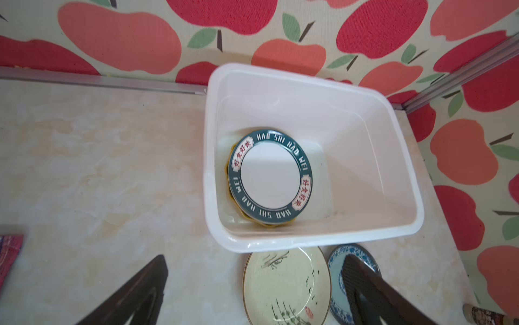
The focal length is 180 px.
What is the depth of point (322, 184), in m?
0.454
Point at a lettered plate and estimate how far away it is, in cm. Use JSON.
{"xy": [269, 171], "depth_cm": 41.7}
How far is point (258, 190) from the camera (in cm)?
39.6
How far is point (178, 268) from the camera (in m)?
0.315
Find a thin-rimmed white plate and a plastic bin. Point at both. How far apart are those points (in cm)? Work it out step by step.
Thin-rimmed white plate: at (287, 283), depth ≈ 35.3 cm
Plastic bin: at (339, 119), depth ≈ 38.7 cm
Offset in the image plane ≈ 32.8 cm
Depth offset = 38.7 − 35.3 = 3.4 cm
Straight-line distance = √(offset in the image plane² + depth offset²) = √(32.8² + 3.4²) = 33.0 cm
